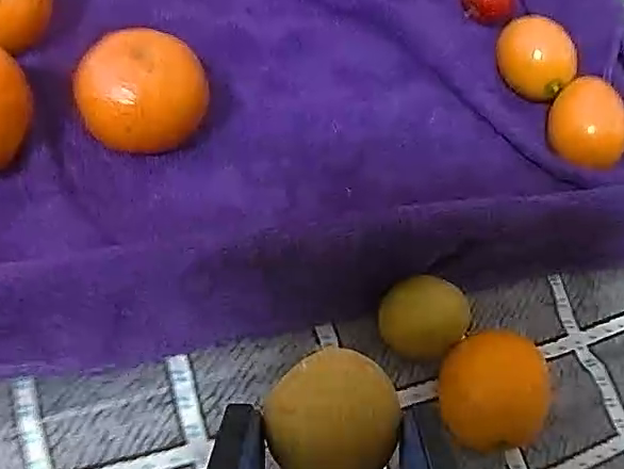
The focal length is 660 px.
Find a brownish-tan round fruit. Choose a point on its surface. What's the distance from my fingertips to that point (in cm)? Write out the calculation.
Where the fingertips would meet: at (327, 427), depth ≈ 13.1 cm
Brownish-tan round fruit: at (331, 415), depth ≈ 10.9 cm
Forward = object depth - fingertip depth = 10.9 - 13.1 = -2.2 cm
Right of the fingertips ≈ 0.1 cm
Down from the fingertips ≈ -0.8 cm
Total distance = √(forward² + right² + down²) = √((-2.2)² + 0.1² + (-0.8)²) = 2.3 cm
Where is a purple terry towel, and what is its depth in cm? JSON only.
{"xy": [361, 150], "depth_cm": 21.8}
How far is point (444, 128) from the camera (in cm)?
23.4
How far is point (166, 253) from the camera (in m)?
0.145
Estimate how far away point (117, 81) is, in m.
0.176
